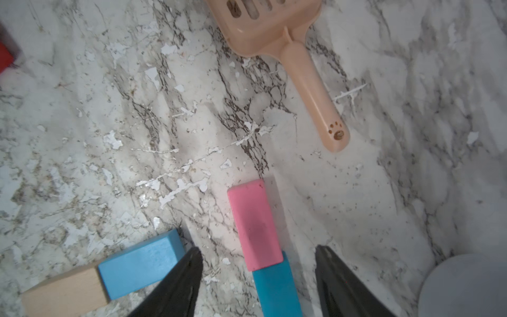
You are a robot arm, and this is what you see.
What's the left-right, up-down, front-back correction to get the jaws on the blue block at (138, 266)? Report lengths in centimeters.
Left by 9.0cm, down by 4.2cm and forward by 2.3cm.
How far are the fingers' ends from the pink block at (252, 215)? Report lengths in centimeters.
4.1cm.
fingertips to the scoop at (263, 27), full move in tool frame pls
Report lengths in centimeters.
Right by 0.5cm, up by 10.8cm and forward by 8.6cm.
Euclidean distance, fingertips → the tan block at (71, 294)? Report lengths in centimeters.
15.3cm.
